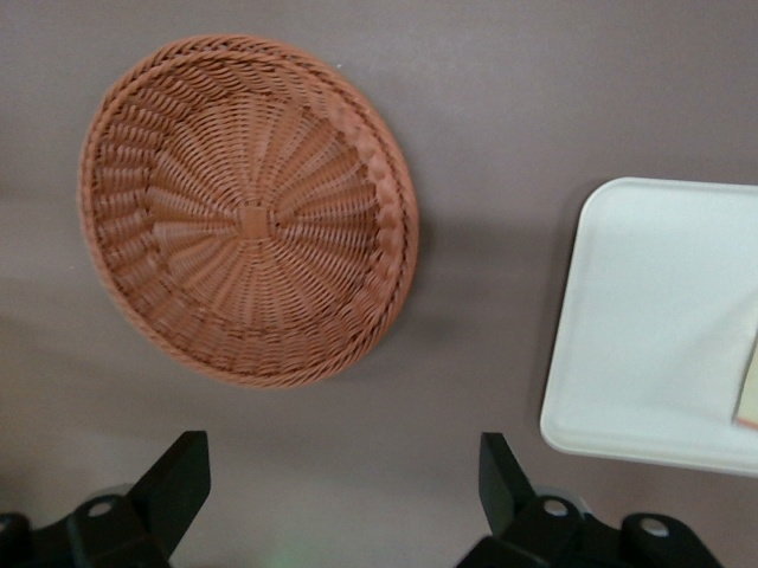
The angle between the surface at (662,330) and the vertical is 90°.
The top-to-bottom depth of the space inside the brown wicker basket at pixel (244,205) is 4.6 centimeters.
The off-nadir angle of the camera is 19°.
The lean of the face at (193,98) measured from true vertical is 37°.
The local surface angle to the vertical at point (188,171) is 89°.
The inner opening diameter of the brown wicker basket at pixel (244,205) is 27.3 centimeters.
